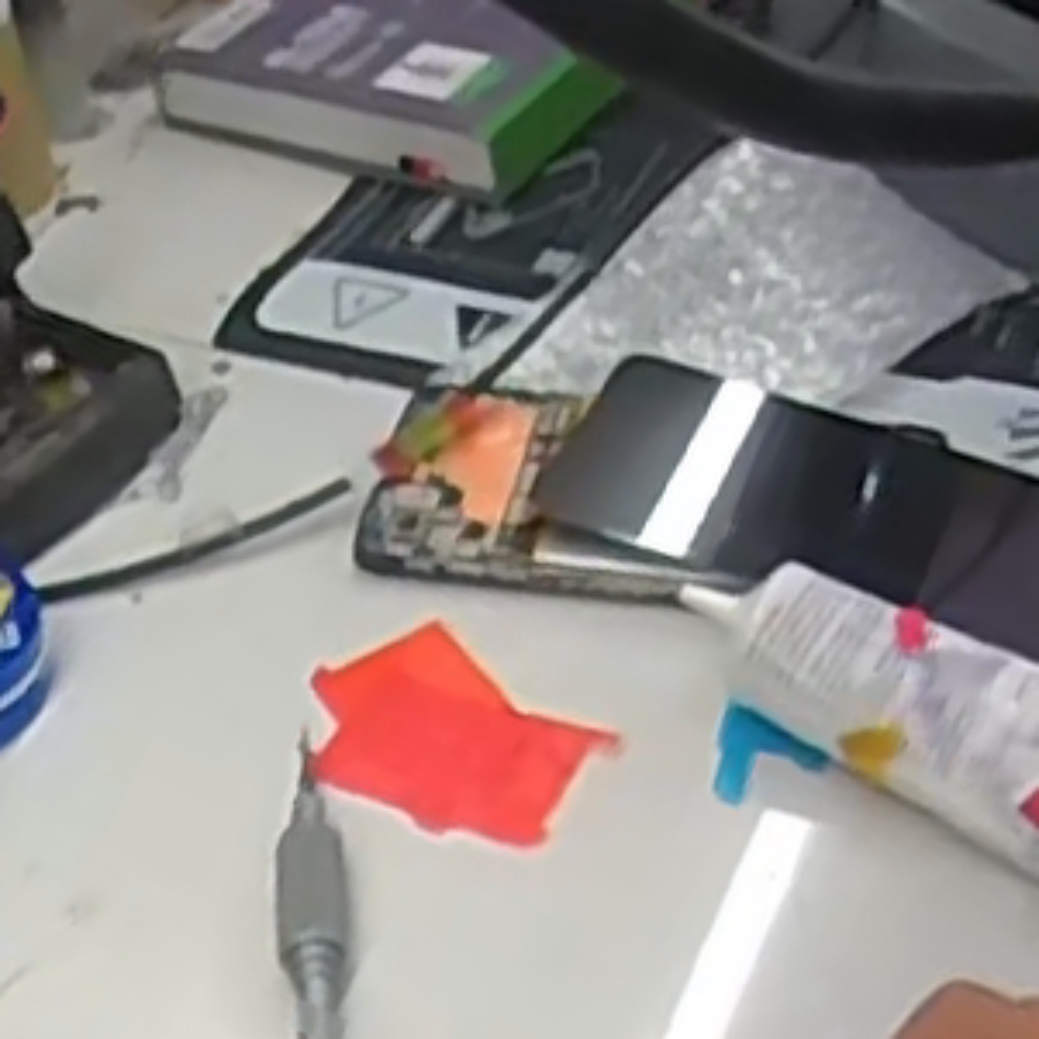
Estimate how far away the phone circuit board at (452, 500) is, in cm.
59.4
